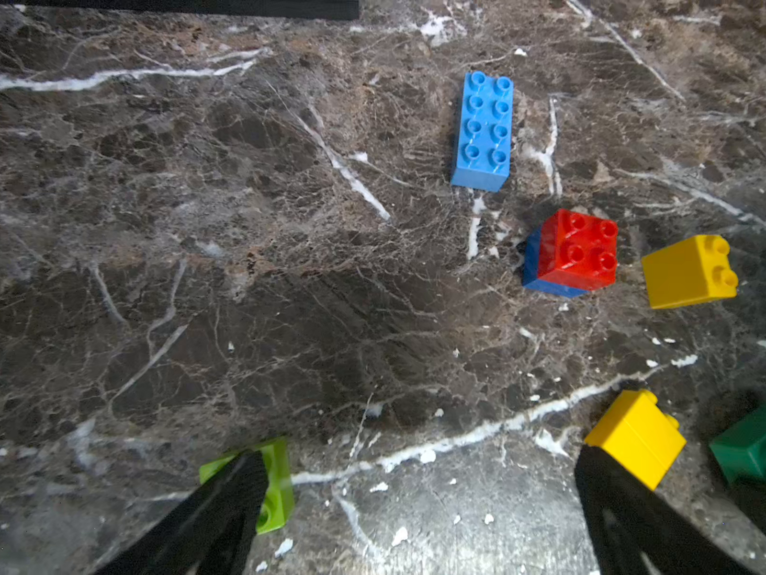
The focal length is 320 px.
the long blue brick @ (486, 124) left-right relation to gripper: right
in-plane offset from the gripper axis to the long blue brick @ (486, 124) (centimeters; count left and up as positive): (-4.3, 7.8)
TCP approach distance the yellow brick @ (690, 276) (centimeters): 9.5
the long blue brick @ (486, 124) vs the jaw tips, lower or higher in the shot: higher
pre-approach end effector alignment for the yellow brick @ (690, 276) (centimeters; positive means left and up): (-15.0, 1.0)
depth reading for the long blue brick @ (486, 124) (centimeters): 19.5
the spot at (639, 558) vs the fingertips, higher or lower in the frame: lower
